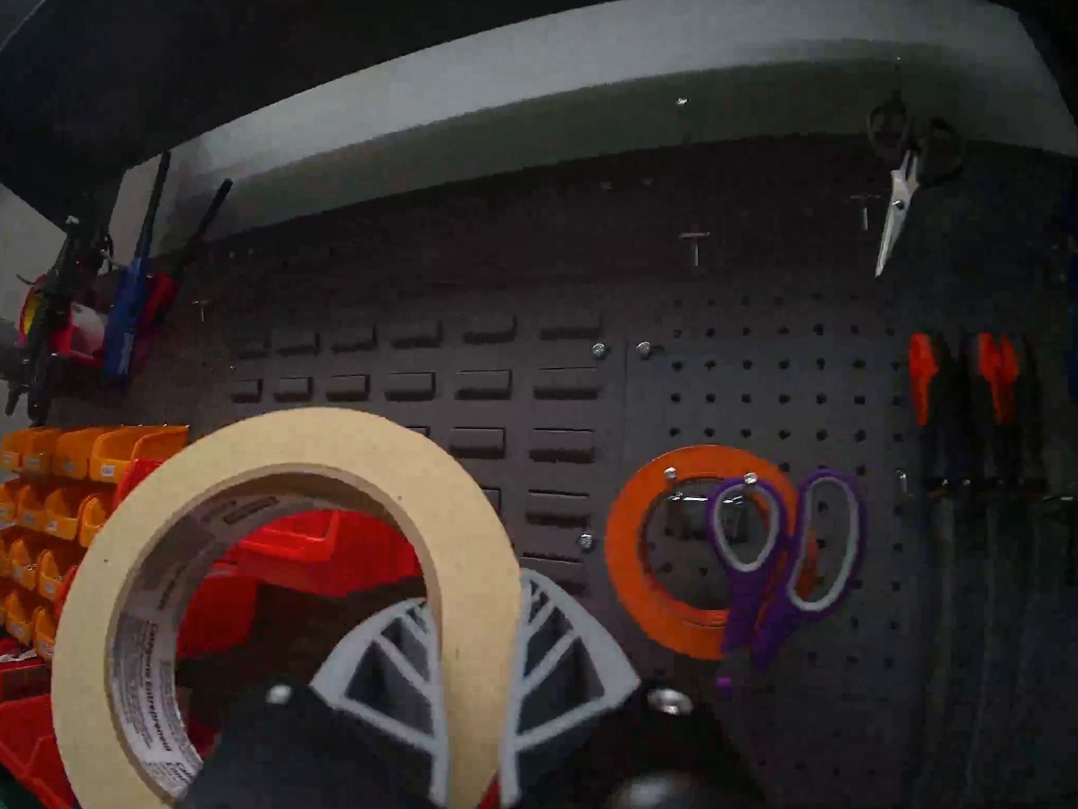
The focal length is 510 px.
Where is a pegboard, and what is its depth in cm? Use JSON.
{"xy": [450, 312], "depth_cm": 46.6}
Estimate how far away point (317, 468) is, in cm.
11.7
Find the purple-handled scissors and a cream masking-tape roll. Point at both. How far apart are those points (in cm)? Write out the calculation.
Purple-handled scissors: at (767, 608), depth ≈ 23.3 cm
Cream masking-tape roll: at (269, 467), depth ≈ 11.8 cm
Difference in the image plane ≈ 20.3 cm
Depth difference = 23.3 − 11.8 = 11.5 cm
Straight-line distance = √(difference in the image plane² + depth difference²) = √(20.3² + 11.5²) = 23.3 cm
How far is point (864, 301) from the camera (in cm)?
33.0
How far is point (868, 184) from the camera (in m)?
0.34
